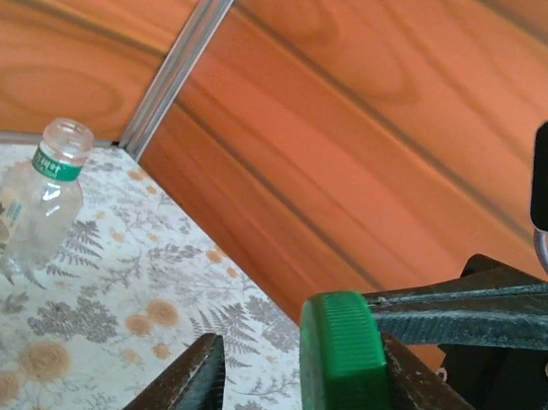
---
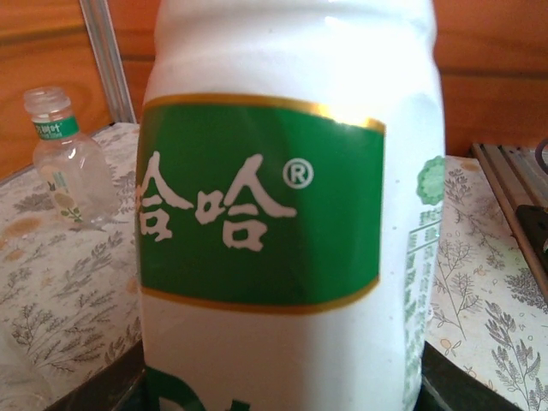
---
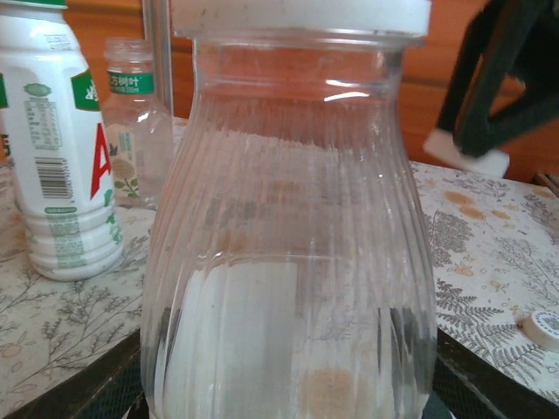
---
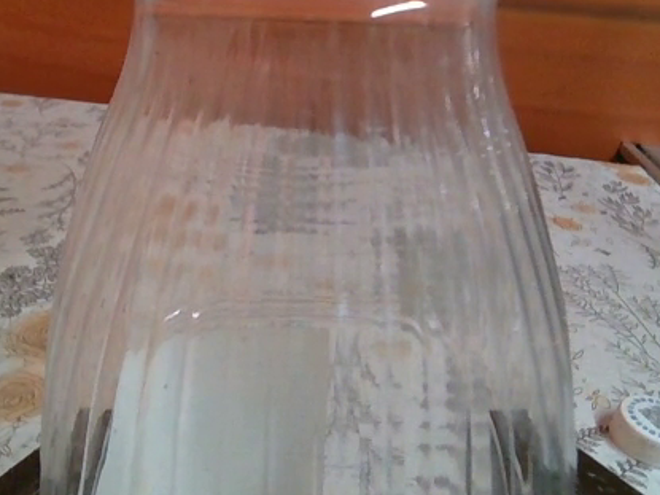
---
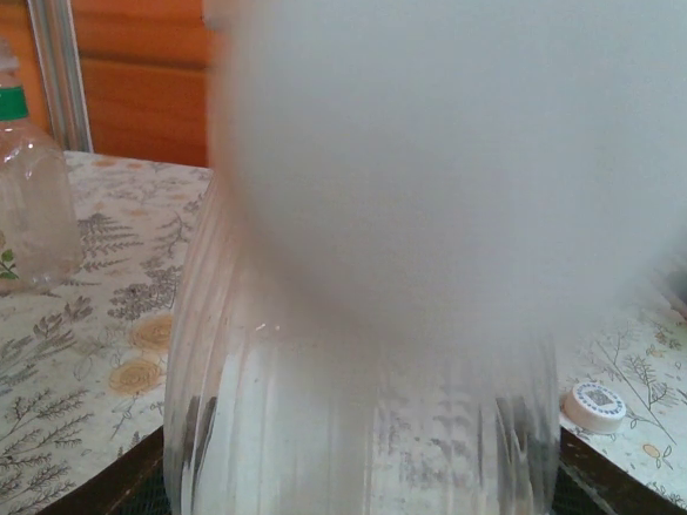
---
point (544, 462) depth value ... 0.066 m
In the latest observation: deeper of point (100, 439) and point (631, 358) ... point (631, 358)
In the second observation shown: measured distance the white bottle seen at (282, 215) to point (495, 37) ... 0.621 m
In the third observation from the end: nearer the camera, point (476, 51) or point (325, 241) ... point (325, 241)
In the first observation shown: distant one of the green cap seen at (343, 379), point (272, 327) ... point (272, 327)
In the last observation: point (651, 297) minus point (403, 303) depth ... 0.327 m
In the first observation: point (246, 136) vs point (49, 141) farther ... point (246, 136)
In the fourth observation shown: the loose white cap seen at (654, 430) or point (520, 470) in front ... point (520, 470)
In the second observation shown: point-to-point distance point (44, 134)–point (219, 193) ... 0.379 m
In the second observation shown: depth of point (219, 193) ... 0.056 m
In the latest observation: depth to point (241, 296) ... 0.069 m
